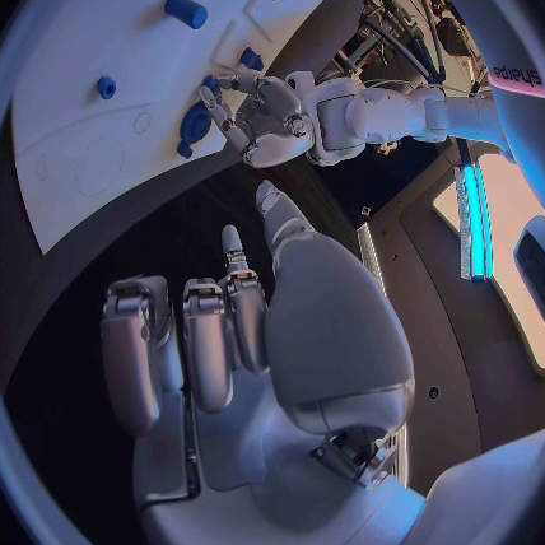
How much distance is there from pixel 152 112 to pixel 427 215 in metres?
2.656

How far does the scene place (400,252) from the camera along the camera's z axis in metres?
1.758

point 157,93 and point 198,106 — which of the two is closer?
point 157,93

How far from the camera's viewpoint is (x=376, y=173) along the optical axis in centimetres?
215.6

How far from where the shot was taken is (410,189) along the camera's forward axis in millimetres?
2043

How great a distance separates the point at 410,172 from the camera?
2.059m

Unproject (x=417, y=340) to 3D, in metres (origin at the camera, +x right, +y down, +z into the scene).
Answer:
(1.294, 0.514, 1.189)

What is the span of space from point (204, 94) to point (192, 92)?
0.019m

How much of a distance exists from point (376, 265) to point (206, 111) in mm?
2274

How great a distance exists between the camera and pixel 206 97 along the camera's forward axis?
0.171 metres

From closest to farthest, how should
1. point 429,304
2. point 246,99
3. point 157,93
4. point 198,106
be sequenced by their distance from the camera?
1. point 157,93
2. point 198,106
3. point 246,99
4. point 429,304

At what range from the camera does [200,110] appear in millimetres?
199

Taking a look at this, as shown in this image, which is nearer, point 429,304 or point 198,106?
point 198,106

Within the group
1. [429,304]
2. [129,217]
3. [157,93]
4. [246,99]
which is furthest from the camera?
[429,304]

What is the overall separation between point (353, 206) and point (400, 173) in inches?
36.76

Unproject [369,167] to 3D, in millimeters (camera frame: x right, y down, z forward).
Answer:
(1444, -1239, 2126)

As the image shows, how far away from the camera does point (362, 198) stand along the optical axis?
236.1cm

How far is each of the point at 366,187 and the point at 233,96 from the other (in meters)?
2.636

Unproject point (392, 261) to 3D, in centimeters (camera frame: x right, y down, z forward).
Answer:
(146.2, -9.0, 179.6)

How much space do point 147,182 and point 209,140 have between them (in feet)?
0.482

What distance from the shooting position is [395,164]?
2055 mm

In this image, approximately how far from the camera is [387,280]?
1732mm
